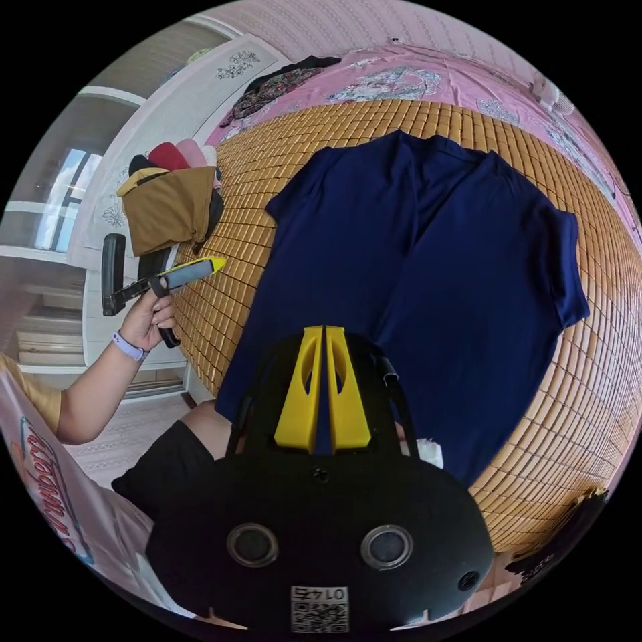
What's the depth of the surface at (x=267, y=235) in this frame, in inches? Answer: 13.6
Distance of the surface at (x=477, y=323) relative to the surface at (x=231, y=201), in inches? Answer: 23.9
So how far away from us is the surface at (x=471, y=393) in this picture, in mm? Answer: 187
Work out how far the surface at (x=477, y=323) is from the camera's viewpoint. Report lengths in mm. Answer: 191
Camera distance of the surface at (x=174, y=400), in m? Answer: 1.308
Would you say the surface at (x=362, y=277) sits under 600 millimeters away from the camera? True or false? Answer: True.
